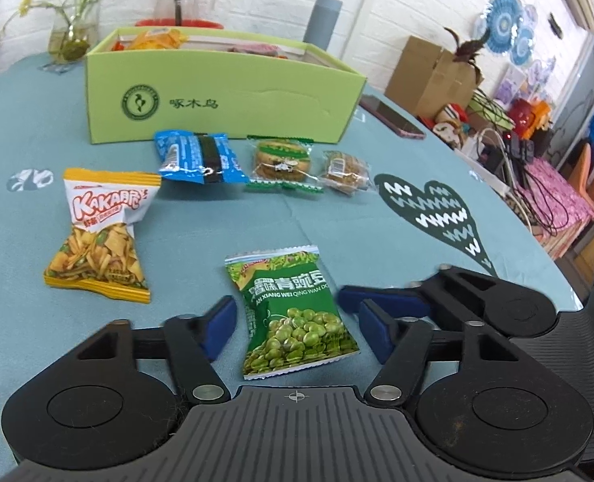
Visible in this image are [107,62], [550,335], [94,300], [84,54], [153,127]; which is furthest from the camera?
[84,54]

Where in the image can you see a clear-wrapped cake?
(344, 172)

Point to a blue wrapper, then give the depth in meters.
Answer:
(196,156), 0.214 meters

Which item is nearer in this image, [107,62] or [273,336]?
[273,336]

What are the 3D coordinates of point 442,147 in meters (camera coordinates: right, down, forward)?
(0.266, -0.170, 0.489)

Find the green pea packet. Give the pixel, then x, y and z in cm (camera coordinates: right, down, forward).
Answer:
(294,310), at (-0.1, 3.4, 14.5)

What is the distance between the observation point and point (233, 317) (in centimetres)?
13.9

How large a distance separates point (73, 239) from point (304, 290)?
0.133 m

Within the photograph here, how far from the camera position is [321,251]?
8.73 inches

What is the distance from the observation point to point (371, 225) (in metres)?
0.262

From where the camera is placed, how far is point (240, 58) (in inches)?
9.04

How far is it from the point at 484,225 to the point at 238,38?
413 mm

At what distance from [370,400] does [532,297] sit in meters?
0.126

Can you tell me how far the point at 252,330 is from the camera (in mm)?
150

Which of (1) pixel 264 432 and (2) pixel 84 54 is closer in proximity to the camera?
(1) pixel 264 432

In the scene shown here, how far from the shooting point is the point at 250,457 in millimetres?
43

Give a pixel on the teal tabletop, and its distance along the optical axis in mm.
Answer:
(221,227), 210 mm

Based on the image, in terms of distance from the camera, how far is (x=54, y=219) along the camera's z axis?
0.546 ft

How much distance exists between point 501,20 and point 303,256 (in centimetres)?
136.6

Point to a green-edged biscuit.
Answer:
[281,164]

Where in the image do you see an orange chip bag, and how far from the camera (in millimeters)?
[103,231], 140 millimeters

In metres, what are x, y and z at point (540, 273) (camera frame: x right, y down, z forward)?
(0.328, 0.047, 0.308)

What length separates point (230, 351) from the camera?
15.1 cm
